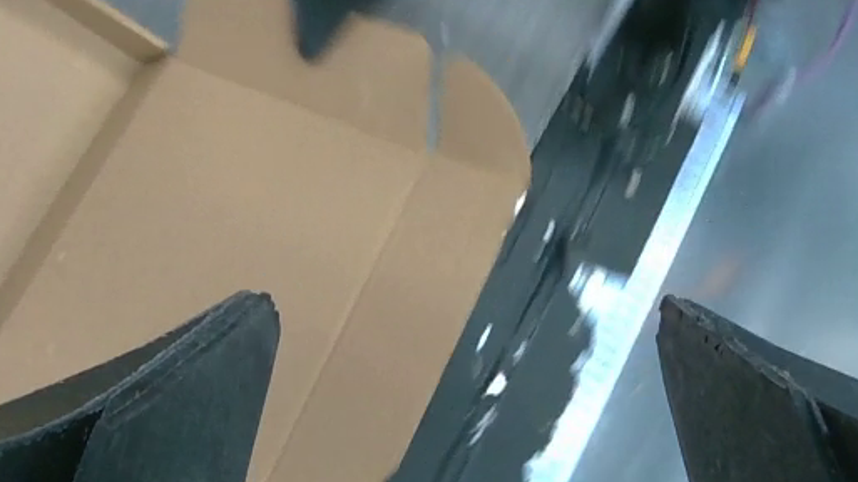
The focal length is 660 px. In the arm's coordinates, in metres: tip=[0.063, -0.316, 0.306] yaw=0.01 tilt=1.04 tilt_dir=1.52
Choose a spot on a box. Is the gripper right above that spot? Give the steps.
Box: pixel (132, 181)
Spot straight below the gripper: (430, 318)
Offset right in the picture ≈ -0.170 m
Offset up in the picture ≈ 0.080 m
Picture right, in the arm's axes = (cos(yaw), sin(yaw)) = (cos(0.01), sin(0.01)) = (1.000, 0.010)
Picture up, in the arm's axes = (-sin(yaw), cos(yaw)) = (-0.010, 1.000)
Move = offset right · picture right + offset up · picture up = -0.170 · (1.000, 0.010) + 0.080 · (-0.010, 1.000) = (-0.171, 0.078) m
Goal = tip + move = (0.063, -0.316) + (-0.171, 0.078) = (-0.108, -0.238) m
Length of the move = √((-0.171)² + 0.078²) = 0.188 m
Lined up (within 0.02 m)? 0.188 ≥ 0.02, so no
